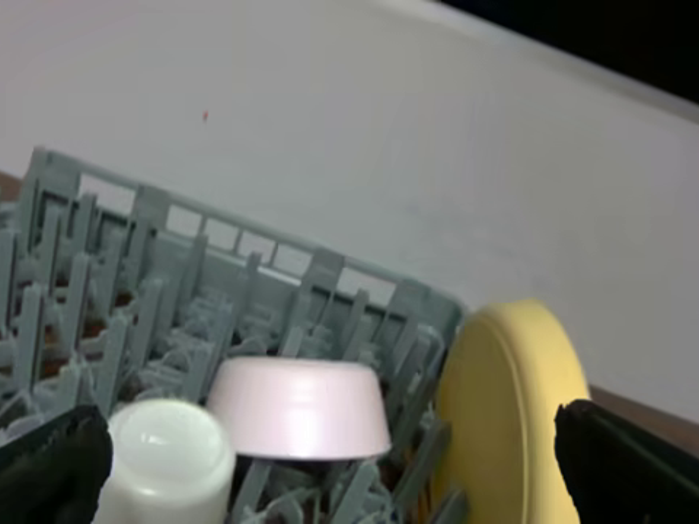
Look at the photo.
How far ahead, along the approach direction, is the bowl @ x=297, y=406 from the gripper fingers?

11.6 centimetres

Does the bowl @ x=297, y=406 lie left or right of the jaws?

Left

